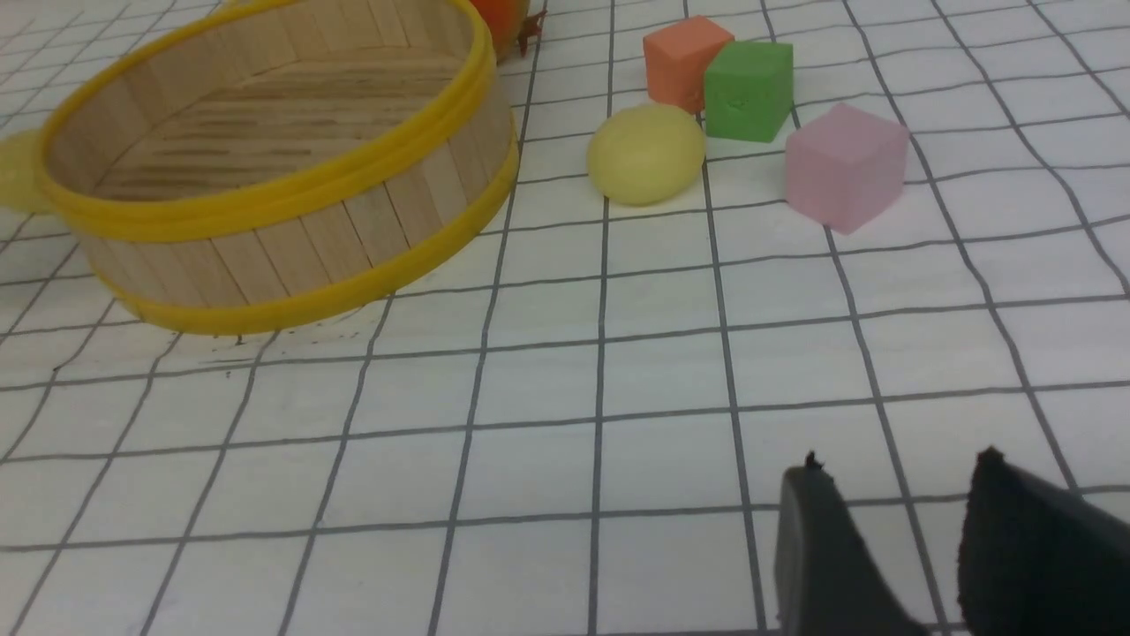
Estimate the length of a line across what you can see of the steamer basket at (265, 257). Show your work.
True size ≈ 21.9 cm
Edges: (34, 176), (519, 155)
Size in pixels = √((519 - 34)² + (176 - 155)²) = 485 px
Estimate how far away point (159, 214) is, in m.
0.32
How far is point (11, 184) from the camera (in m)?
0.47
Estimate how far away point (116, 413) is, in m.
0.35
